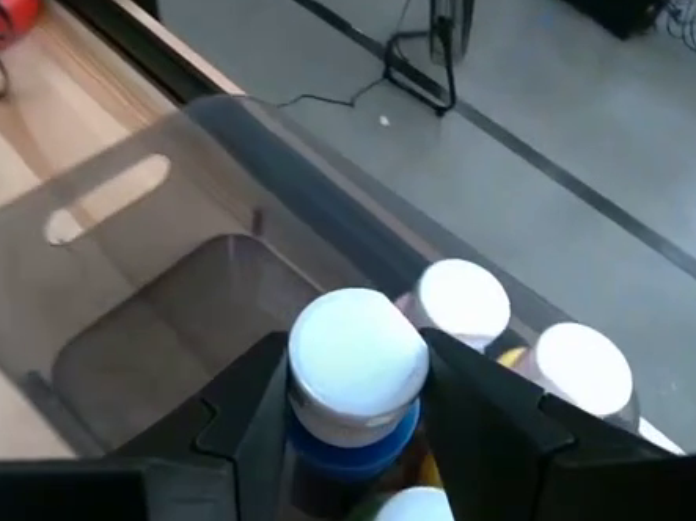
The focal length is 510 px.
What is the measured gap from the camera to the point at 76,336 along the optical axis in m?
0.223

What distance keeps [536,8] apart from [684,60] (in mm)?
642

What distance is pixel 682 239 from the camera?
1587mm

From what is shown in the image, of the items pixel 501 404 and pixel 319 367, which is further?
pixel 319 367

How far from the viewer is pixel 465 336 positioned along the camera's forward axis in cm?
14.0

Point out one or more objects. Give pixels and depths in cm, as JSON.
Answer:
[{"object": "white cap", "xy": [352, 363], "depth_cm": 9.4}, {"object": "translucent grey rectangular bin", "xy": [84, 276], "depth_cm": 24.1}]

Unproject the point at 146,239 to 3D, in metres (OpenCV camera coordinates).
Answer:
(-0.105, -0.011, 0.259)

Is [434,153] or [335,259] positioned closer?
[335,259]

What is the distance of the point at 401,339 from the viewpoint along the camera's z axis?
98mm

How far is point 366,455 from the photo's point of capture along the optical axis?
104mm

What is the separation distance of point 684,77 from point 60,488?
2.612m

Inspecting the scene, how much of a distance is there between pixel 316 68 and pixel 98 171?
157.5 cm

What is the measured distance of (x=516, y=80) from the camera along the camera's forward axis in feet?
6.250

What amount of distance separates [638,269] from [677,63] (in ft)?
4.015

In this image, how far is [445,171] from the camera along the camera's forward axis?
5.110ft

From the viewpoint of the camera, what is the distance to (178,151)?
29.9 cm

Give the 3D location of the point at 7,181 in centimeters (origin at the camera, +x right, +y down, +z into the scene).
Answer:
(-18.7, -4.3, 26.4)

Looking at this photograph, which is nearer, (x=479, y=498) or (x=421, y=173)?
(x=479, y=498)
